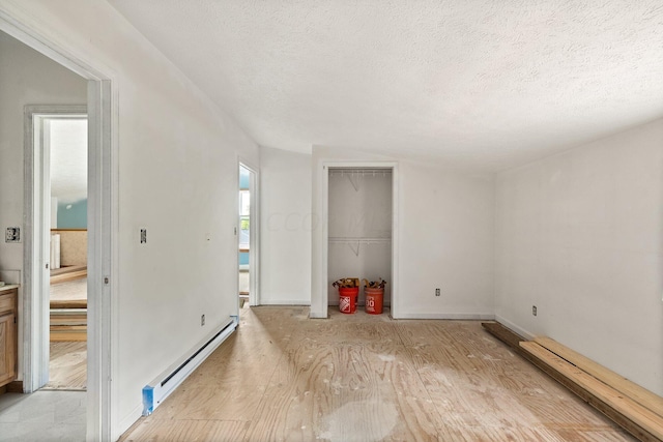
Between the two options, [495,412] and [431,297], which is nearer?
[495,412]

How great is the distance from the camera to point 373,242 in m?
5.20

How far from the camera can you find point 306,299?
5.21 meters

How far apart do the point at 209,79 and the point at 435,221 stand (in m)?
3.22

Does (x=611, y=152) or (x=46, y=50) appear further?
(x=611, y=152)

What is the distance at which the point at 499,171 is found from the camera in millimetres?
4371

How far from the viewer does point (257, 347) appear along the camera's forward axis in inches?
134

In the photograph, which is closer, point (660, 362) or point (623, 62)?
point (623, 62)

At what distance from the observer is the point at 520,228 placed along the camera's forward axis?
12.7 ft

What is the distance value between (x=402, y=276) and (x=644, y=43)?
3.47 m

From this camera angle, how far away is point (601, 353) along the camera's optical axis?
2625 mm

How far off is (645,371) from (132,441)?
328cm

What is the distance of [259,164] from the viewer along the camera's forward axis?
5160 mm

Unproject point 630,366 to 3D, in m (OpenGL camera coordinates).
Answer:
(2.12, -1.03, -2.37)

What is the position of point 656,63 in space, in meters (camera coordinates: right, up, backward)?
(1.46, 0.71, -1.50)

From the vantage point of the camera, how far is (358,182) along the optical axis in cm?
519

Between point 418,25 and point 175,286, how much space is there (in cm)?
239

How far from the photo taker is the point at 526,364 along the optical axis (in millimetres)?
2979

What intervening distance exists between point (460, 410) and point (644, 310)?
1442 millimetres

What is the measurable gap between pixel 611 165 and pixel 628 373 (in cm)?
153

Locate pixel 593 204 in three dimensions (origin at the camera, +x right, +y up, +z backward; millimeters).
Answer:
(2166, 137, -2770)

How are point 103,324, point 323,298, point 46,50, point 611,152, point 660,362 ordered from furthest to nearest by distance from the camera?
point 323,298 → point 611,152 → point 660,362 → point 103,324 → point 46,50

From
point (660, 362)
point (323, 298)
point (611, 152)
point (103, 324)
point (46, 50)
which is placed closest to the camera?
point (46, 50)
